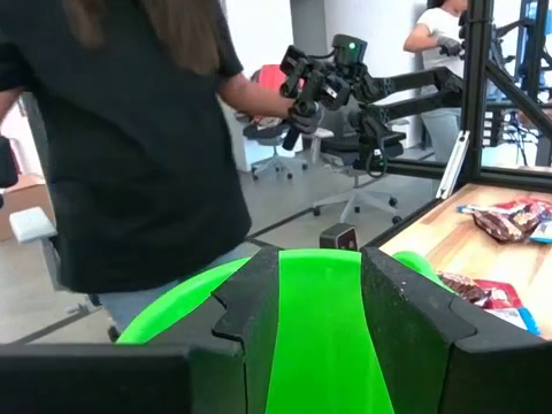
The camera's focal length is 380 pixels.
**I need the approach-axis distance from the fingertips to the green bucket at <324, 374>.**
9.4 cm

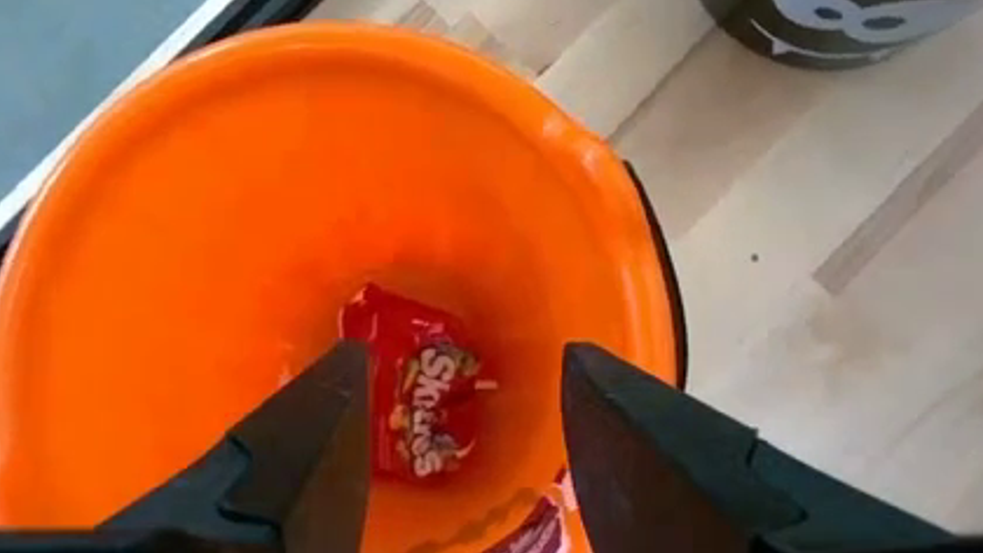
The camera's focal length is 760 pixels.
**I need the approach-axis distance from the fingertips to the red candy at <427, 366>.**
15.2 cm

